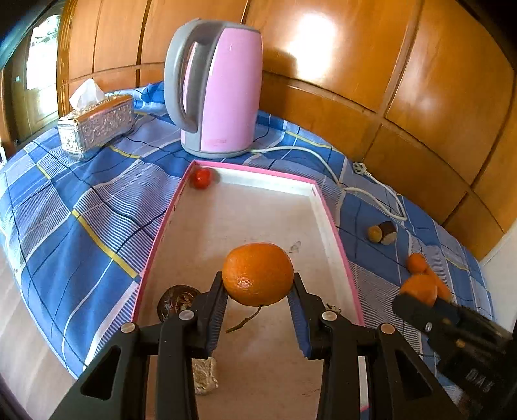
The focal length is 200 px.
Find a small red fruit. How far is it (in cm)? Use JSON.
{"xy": [202, 175], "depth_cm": 25.2}
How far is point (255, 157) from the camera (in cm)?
34.6
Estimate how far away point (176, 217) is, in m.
0.206
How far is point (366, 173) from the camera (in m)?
0.433
